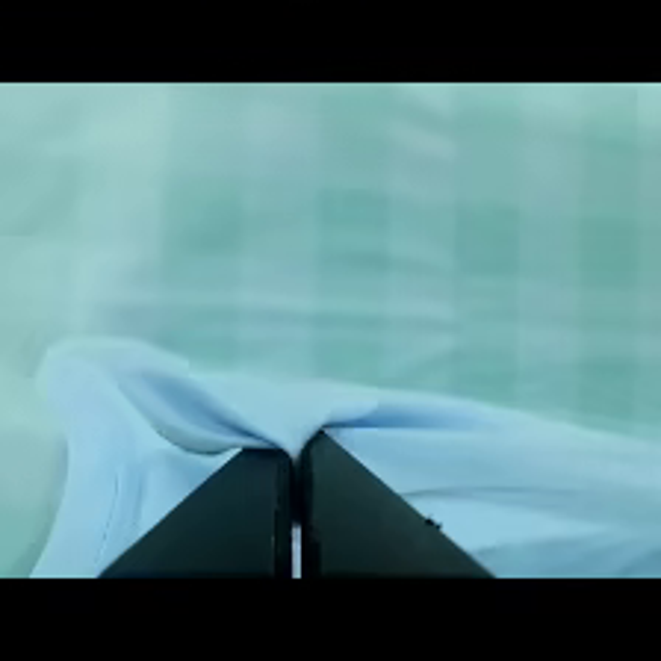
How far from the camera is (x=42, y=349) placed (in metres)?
0.326

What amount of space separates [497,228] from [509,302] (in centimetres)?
4.1

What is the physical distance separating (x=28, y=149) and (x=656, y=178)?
344 millimetres

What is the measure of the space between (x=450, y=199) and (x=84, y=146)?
189mm

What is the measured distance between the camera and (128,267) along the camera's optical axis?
0.340 meters

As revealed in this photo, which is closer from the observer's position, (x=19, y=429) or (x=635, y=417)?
(x=19, y=429)

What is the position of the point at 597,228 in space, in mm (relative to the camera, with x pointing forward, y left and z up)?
(403, -165, 64)

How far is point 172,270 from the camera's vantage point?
1.128 ft

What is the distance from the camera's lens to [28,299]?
32.8 cm

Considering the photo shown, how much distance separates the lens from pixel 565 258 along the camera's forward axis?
1.300 ft

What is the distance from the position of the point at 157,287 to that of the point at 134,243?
0.080 ft

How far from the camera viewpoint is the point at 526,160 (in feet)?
1.295

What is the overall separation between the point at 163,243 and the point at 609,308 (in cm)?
25.0

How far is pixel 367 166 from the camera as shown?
373 millimetres

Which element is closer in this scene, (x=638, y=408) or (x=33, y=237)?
(x=33, y=237)

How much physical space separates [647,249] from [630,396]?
0.283ft

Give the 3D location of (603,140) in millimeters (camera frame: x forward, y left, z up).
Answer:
(408, -170, 116)

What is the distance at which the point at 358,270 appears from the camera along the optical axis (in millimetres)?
366

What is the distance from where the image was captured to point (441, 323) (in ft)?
1.231

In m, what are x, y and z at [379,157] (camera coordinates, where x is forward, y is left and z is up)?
(0.374, -0.038, 0.097)

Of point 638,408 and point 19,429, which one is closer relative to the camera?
point 19,429
